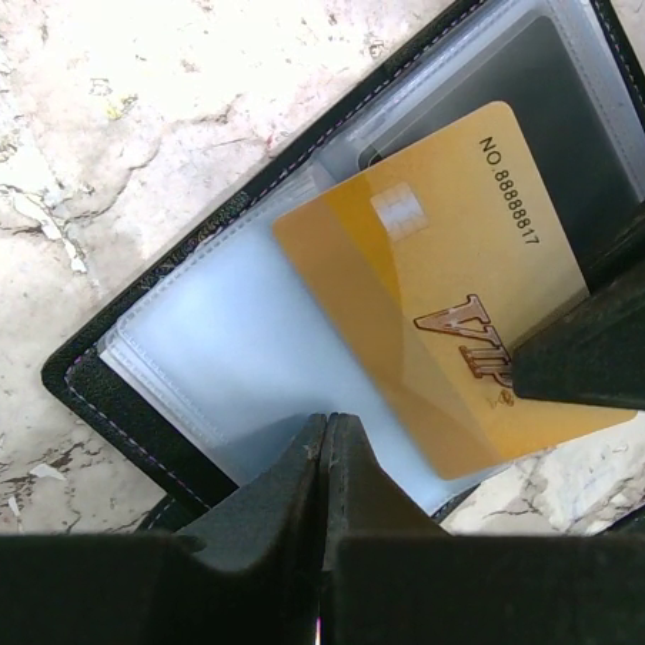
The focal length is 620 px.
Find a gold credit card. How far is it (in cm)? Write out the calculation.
Pixel: (430, 256)
Edges: (360, 360), (572, 254)
Span in the image = √((572 − 360)² + (360 − 254)²) = 237 px
Real span ≈ 5.2 cm
Distance from the camera = focal length × real span ÷ span in the image = 620 × 5.2 ÷ 237 = 13.6 cm
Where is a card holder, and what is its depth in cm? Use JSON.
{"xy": [149, 370], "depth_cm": 13.6}
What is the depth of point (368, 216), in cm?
12.9
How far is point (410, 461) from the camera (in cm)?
16.4
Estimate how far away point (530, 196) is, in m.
0.121
